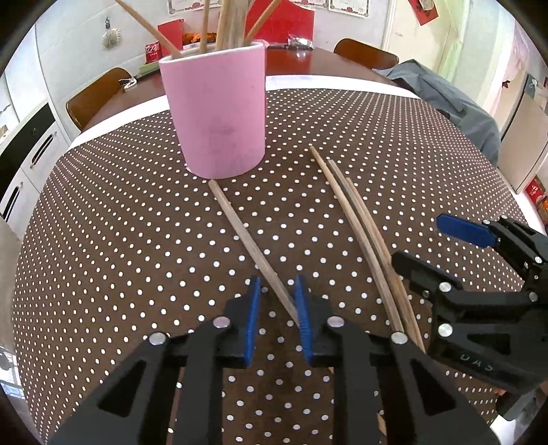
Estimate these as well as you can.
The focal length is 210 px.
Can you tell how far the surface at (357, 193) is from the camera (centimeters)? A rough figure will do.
Close to 18 centimeters.
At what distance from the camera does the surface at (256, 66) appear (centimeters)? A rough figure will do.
12 centimeters or so.
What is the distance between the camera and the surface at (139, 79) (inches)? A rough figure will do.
Looks like 19 inches.
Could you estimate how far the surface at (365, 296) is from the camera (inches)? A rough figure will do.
It's roughly 5 inches from the lens.
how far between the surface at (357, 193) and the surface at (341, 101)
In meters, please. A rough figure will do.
It comes to 0.23 meters.
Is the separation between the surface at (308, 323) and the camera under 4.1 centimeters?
nope
